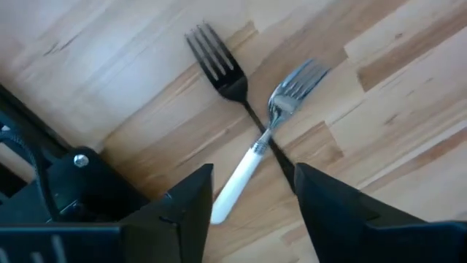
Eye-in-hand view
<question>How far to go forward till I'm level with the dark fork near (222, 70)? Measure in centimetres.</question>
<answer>7.9 cm</answer>
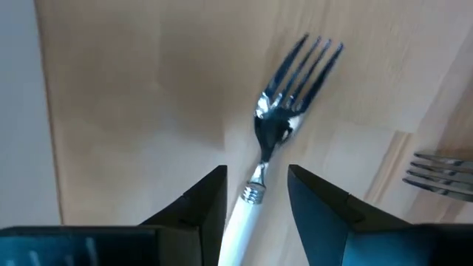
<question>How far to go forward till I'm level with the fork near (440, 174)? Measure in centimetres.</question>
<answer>2.3 cm</answer>
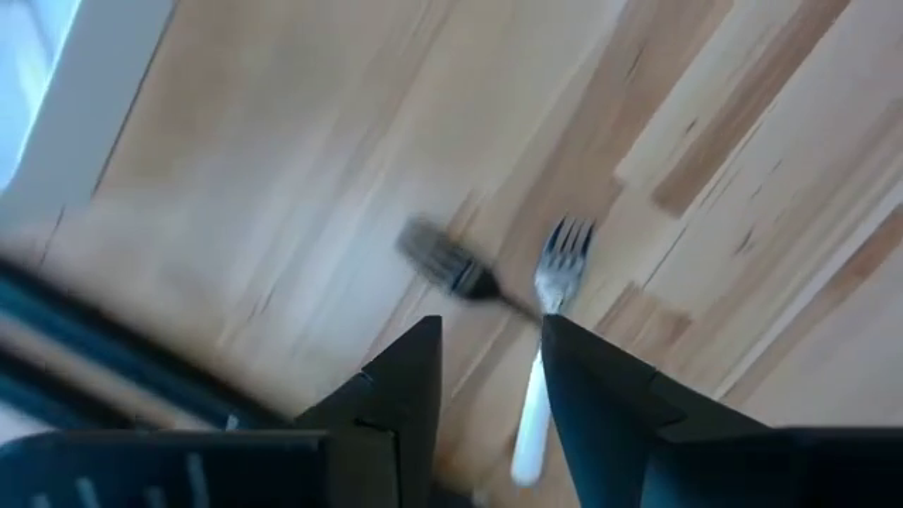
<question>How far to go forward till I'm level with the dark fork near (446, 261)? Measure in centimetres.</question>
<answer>13.4 cm</answer>
